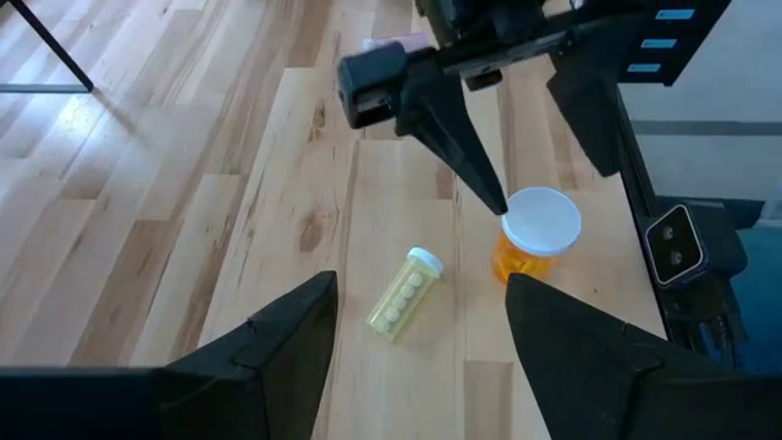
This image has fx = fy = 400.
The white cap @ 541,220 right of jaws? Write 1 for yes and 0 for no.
1
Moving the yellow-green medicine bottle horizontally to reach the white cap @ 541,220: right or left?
Right
